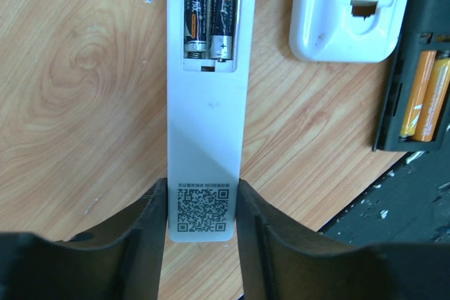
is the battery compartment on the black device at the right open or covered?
it's open, with the batteries showing.
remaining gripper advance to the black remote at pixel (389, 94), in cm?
About 3.1 cm
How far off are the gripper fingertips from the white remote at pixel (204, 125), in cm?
About 4.1 cm
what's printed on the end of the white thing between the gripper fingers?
a black and white qr code
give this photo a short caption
gripper fingers around a white remote over a wood-grain surface
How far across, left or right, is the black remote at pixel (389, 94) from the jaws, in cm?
9.8 cm right
